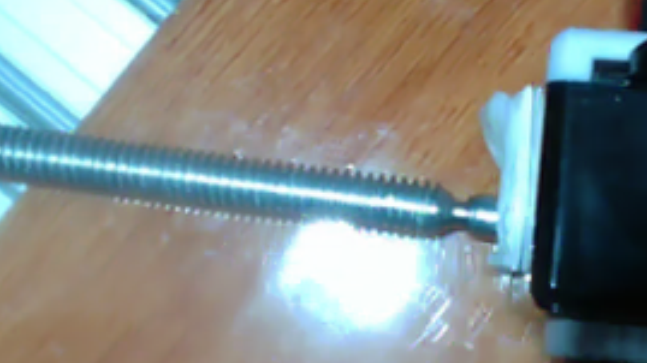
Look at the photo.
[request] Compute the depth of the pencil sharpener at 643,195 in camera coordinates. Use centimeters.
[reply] The pencil sharpener at 643,195 sits about 20.8 centimeters away.
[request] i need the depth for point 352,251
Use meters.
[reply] 0.299 meters.
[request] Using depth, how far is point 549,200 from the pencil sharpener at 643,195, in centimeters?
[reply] Best guess: 1.8 centimeters.
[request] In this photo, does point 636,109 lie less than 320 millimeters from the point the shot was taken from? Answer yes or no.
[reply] yes
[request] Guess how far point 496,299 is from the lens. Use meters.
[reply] Roughly 0.293 meters from the viewpoint.
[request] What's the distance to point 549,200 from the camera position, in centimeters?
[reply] Roughly 21.2 centimeters from the viewpoint.
